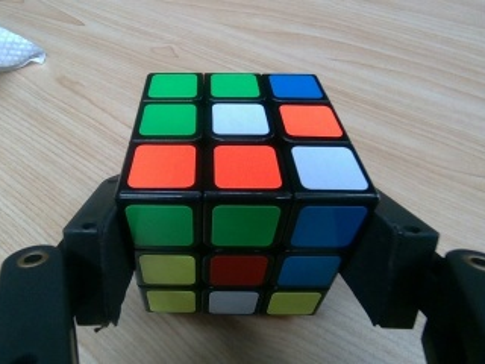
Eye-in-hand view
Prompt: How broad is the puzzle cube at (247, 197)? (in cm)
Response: Close to 4.9 cm.

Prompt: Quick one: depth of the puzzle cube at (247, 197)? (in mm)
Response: 62 mm, roughly.

